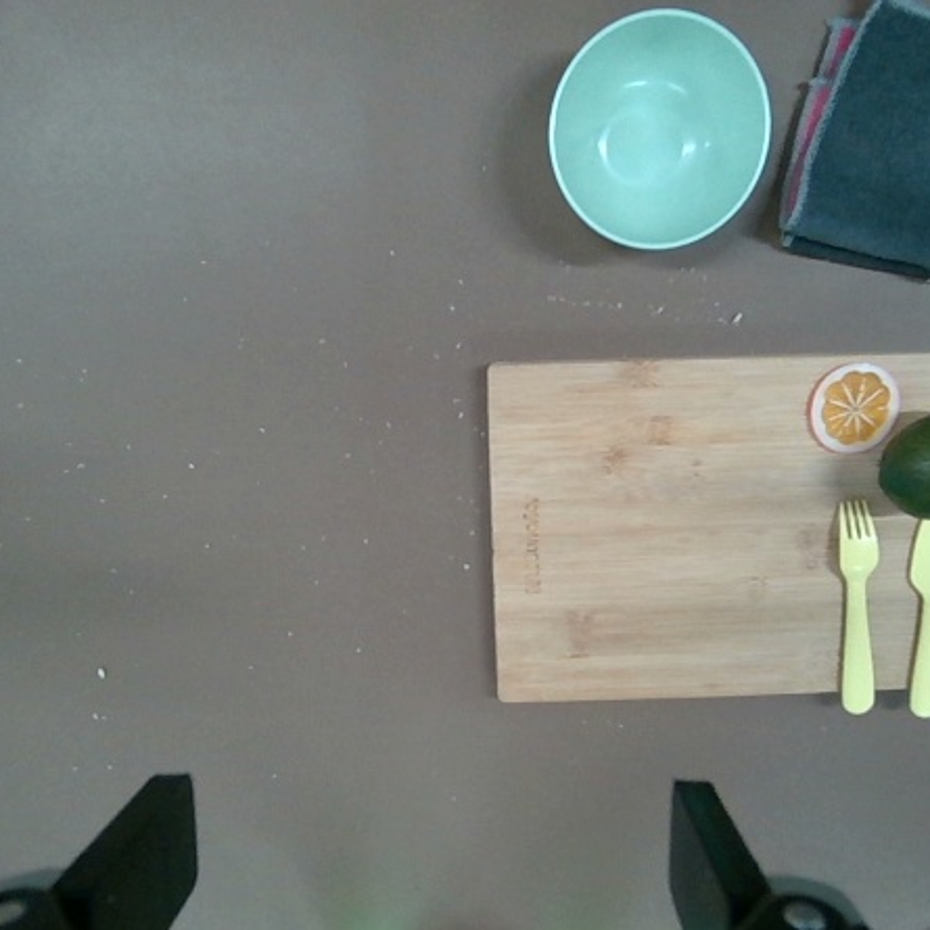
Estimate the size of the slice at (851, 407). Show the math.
Real size ≈ 5.7 cm
Edges: (809, 407), (899, 407)
Size in the image = 899 - 809 = 90 px
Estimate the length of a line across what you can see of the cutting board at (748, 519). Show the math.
Real size ≈ 23.5 cm
Edges: (745, 357), (753, 691)
Size in the image = √((753 - 745)² + (691 - 357)²) = 334 px
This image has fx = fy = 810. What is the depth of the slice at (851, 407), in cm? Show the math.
Depth = focal length · real size / size in the image = 810 · 5.7 / 90 = 51.3 cm
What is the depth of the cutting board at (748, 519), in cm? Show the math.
Depth = focal length · real size / size in the image = 810 · 23.5 / 334 = 57.0 cm
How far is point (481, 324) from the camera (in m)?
0.515
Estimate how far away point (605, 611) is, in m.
0.554
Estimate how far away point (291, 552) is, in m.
0.559
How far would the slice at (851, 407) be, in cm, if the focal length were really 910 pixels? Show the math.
Depth = focal length · real size / size in the image = 910 · 5.7 / 90 = 57.6 cm
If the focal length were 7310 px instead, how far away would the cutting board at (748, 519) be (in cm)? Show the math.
Depth = focal length · real size / size in the image = 7310 · 23.5 / 334 = 514.3 cm
